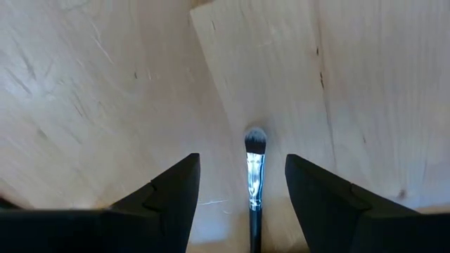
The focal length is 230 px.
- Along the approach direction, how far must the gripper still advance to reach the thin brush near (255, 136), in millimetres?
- 11 mm
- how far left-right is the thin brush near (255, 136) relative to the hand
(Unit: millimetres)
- Right: 6 mm
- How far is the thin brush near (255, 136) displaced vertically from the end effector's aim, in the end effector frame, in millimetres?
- Up: 9 mm
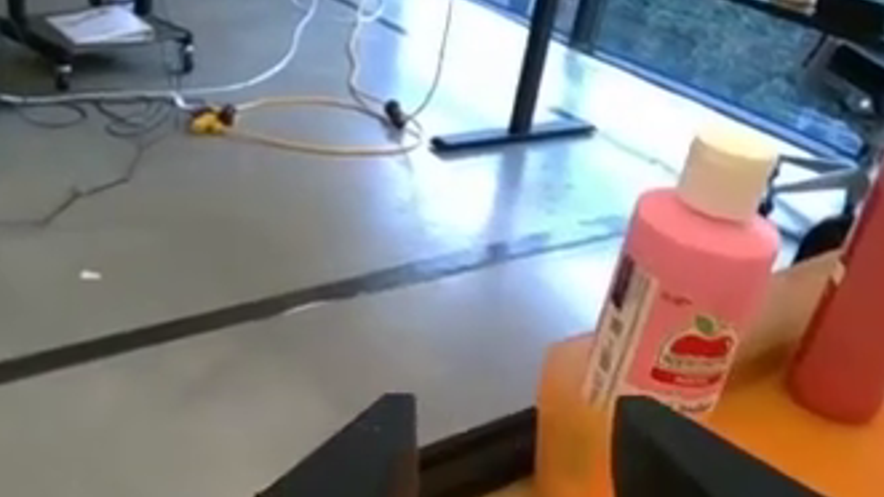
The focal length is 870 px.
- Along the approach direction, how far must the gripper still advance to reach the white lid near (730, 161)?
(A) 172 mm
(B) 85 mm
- (A)
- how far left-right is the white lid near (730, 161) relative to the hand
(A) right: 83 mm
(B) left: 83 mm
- (A)
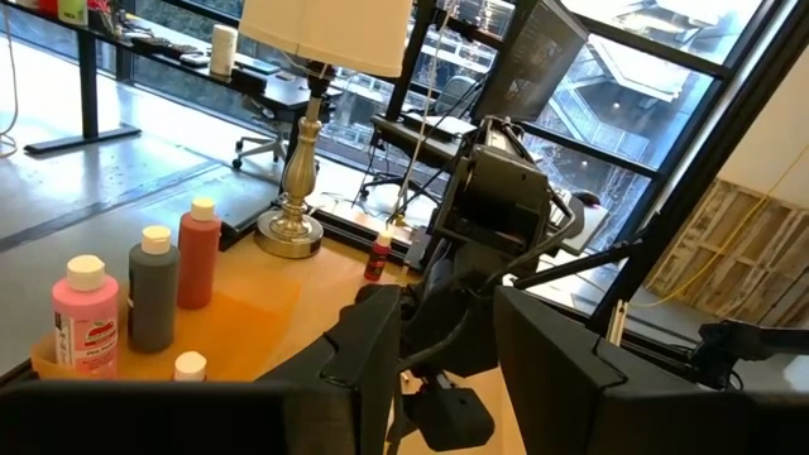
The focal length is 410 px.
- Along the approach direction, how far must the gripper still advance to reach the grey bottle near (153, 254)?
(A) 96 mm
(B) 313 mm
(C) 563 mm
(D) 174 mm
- (B)
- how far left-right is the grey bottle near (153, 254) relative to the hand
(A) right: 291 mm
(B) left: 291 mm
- (B)
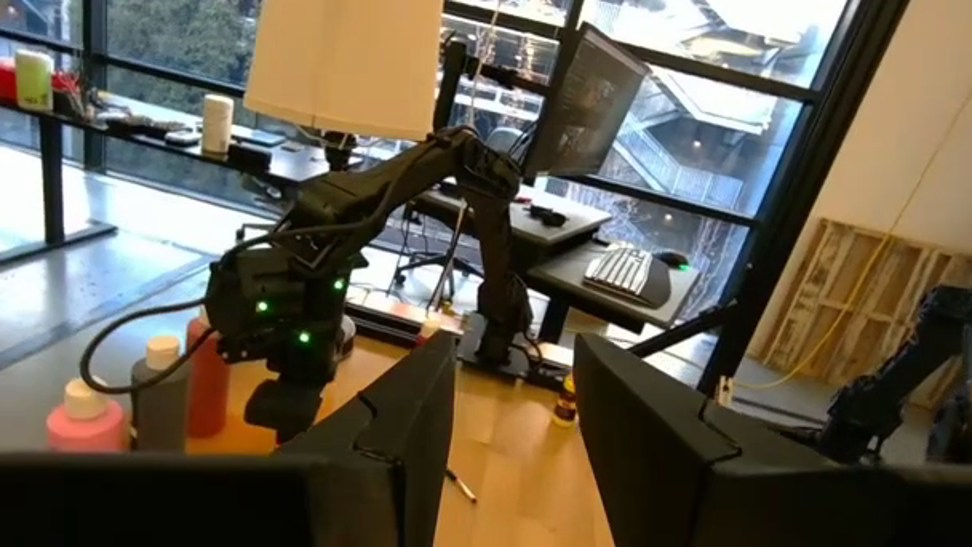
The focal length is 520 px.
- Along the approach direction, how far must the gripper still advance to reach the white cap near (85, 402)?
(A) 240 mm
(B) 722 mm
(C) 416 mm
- (A)
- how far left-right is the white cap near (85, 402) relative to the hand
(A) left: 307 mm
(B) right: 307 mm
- (A)
